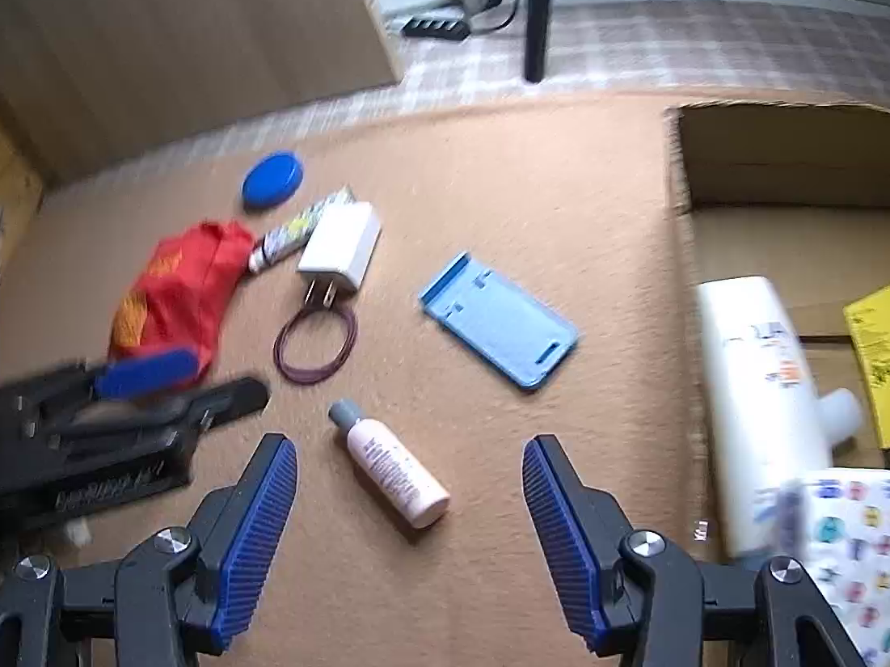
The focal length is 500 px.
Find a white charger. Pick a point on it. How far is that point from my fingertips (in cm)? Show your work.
Where the fingertips would meet: pixel (410, 452), depth ≈ 12.9 cm
White charger: pixel (344, 238), depth ≈ 27.6 cm
Forward = object depth - fingertip depth = 27.6 - 12.9 = 14.7 cm
Right of the fingertips ≈ -3.6 cm
Down from the fingertips ≈ -7.9 cm
Straight-line distance = √(forward² + right² + down²) = √(14.7² + (-3.6)² + (-7.9)²) = 17.1 cm
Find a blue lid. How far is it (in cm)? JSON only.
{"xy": [276, 176], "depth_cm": 35.3}
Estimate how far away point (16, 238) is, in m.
0.589
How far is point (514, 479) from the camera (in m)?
0.202
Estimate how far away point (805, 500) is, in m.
0.101
